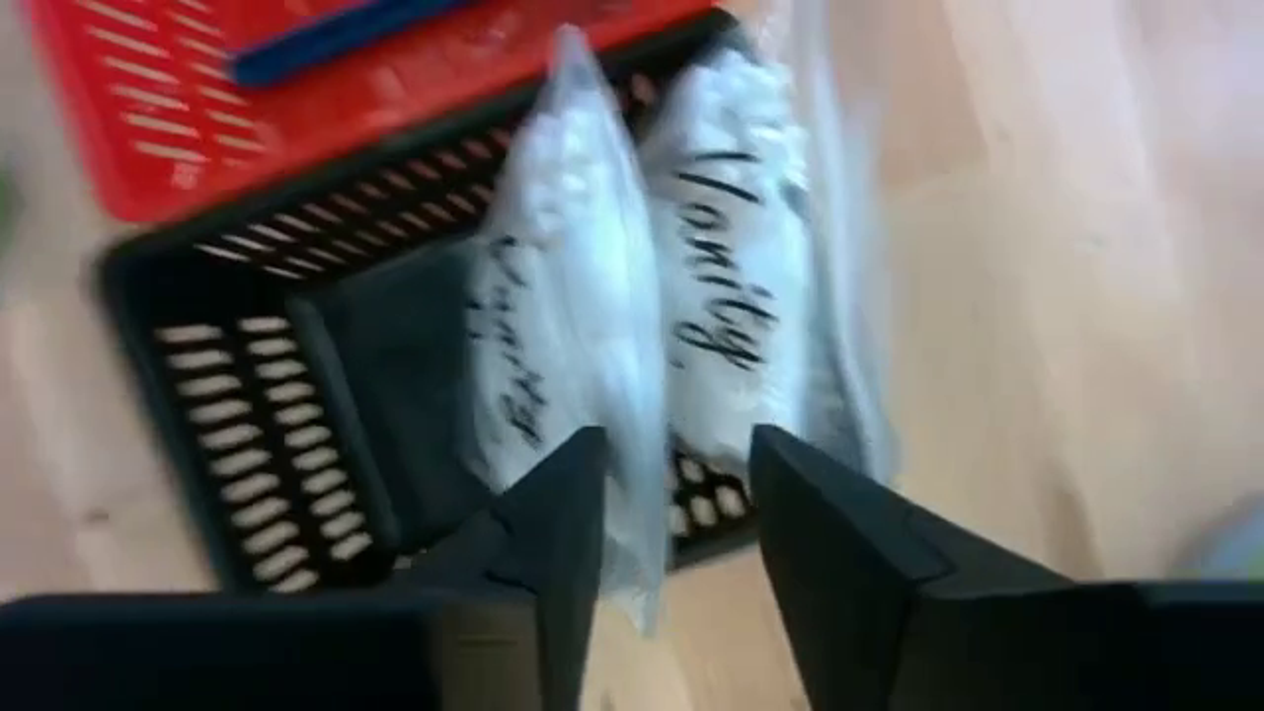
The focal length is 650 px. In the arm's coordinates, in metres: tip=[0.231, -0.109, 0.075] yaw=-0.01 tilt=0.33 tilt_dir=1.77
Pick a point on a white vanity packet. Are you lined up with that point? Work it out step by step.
White vanity packet: at (652, 315)
Going straight down, the gripper lands at: (688, 446)
Error right in the picture ~ -0.006 m
Error up in the picture ~ 0.025 m
Picture right, in the arm's axes = (cos(yaw), sin(yaw)) = (cos(-0.01), sin(-0.01)) = (1.000, -0.010)
Picture up, in the arm's axes = (-sin(yaw), cos(yaw)) = (0.010, 1.000)
Move = error right * picture right + error up * picture up = -0.006 * (1.000, -0.010) + 0.025 * (0.010, 1.000) = (-0.006, 0.025) m
Goal = tip + move = (0.231, -0.109) + (-0.006, 0.025) = (0.225, -0.084) m
Distance to move = sqrt((-0.006)**2 + 0.025**2) = 0.026 m
Lined up (within 0.02 m)? 0.026 >= 0.02, so no
